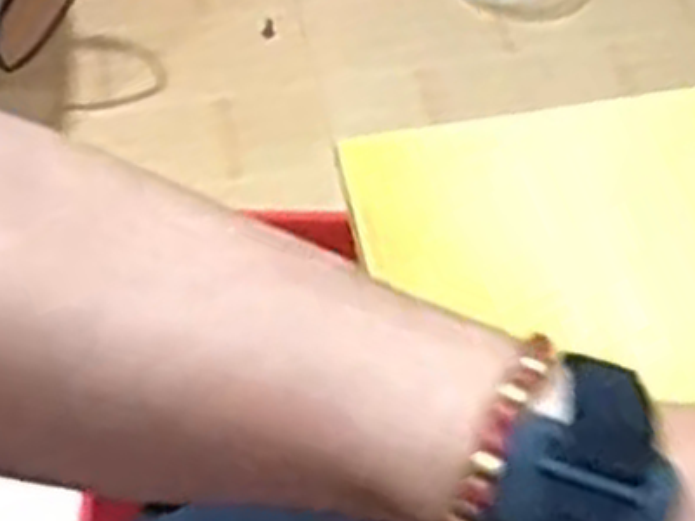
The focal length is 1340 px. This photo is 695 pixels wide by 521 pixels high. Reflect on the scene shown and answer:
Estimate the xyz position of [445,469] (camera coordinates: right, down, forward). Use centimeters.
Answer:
(2.0, 4.3, 27.9)

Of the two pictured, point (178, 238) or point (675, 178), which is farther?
point (675, 178)

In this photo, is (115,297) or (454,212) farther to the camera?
(454,212)

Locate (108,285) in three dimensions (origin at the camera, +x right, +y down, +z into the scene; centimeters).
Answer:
(-4.8, 0.5, 27.1)

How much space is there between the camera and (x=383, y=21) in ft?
3.794

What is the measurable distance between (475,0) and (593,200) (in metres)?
0.726

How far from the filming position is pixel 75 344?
0.264m

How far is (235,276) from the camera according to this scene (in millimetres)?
283

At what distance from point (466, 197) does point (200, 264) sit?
0.188m

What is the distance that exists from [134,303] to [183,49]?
89.0 centimetres

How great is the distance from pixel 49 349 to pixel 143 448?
35 mm

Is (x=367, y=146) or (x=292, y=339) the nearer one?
(x=292, y=339)

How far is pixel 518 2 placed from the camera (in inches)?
45.75

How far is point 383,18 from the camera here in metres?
1.158

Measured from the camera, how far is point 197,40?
1135 mm

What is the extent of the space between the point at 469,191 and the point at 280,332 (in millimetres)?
185

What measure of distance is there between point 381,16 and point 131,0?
0.215 meters

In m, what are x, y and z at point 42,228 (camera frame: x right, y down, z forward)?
(-0.060, -0.007, 0.270)

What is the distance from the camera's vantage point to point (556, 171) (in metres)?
0.458

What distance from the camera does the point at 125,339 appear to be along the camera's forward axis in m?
0.268

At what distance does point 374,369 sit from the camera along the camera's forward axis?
28.2 centimetres
